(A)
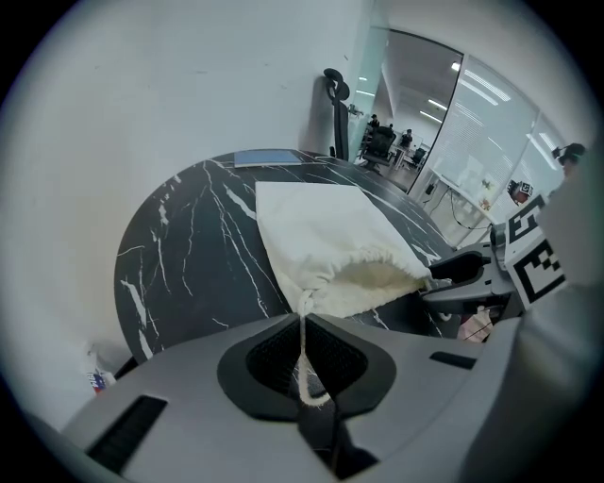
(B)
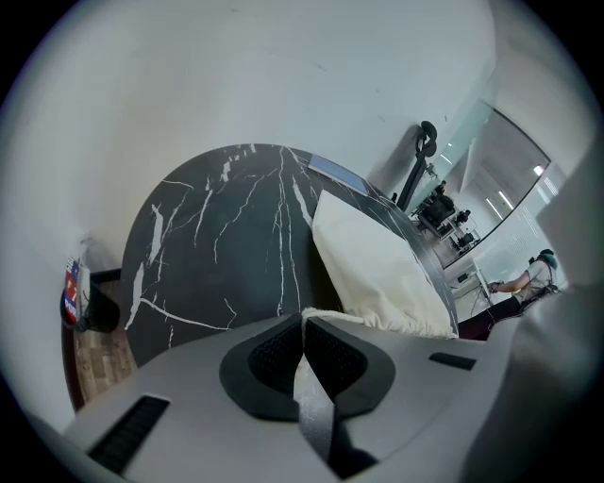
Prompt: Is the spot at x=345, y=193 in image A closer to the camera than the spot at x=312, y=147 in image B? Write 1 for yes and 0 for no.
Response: 1

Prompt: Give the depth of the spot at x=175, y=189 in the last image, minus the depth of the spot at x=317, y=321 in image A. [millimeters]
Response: 75

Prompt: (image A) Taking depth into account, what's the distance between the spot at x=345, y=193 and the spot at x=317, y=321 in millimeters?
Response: 272

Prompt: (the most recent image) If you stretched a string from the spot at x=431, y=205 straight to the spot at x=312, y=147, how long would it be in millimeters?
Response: 3358

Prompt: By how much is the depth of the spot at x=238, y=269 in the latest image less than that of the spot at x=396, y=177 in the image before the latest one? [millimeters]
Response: 2849

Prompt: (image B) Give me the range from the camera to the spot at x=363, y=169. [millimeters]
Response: 740

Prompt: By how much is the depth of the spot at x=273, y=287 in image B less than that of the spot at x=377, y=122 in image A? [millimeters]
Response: 2442

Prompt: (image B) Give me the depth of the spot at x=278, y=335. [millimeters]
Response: 76

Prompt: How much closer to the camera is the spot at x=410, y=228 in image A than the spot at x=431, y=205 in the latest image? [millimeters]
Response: 2079

